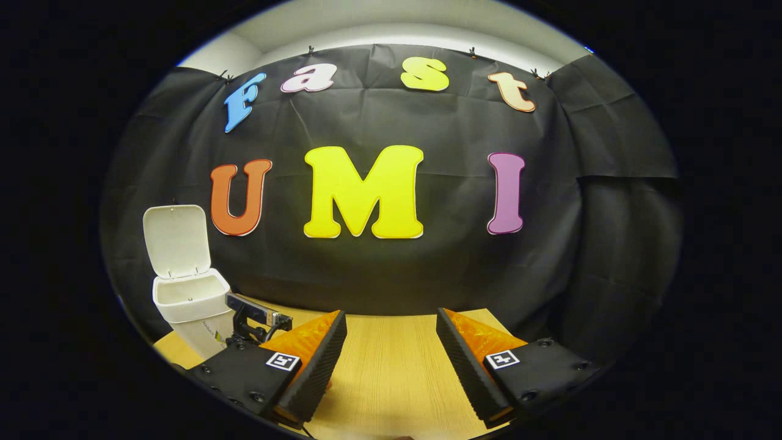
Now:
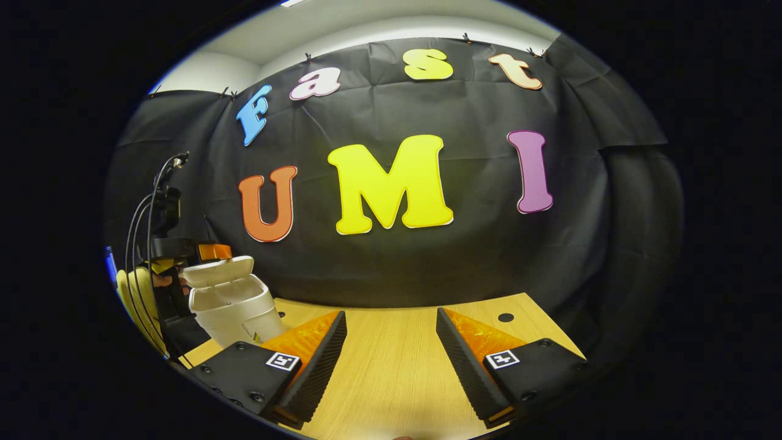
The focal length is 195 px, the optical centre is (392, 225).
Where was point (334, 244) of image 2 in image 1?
[299, 246]
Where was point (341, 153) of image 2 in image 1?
[319, 153]
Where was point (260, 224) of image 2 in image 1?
[227, 216]
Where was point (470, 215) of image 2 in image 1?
[440, 231]
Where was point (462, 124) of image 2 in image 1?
[446, 139]
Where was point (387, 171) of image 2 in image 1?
[363, 178]
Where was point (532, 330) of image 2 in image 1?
hidden
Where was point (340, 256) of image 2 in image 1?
[304, 259]
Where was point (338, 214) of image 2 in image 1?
[307, 216]
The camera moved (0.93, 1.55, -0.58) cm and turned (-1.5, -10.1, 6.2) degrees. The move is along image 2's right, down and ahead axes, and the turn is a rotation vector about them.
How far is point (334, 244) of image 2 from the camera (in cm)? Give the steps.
Same point in image 1: (299, 246)
Lens distortion: too large to triangulate
Depth ≈ 61.5 cm
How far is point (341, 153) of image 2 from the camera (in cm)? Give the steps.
Same point in image 1: (319, 153)
Lens distortion: too large to triangulate
Depth ≈ 56.8 cm
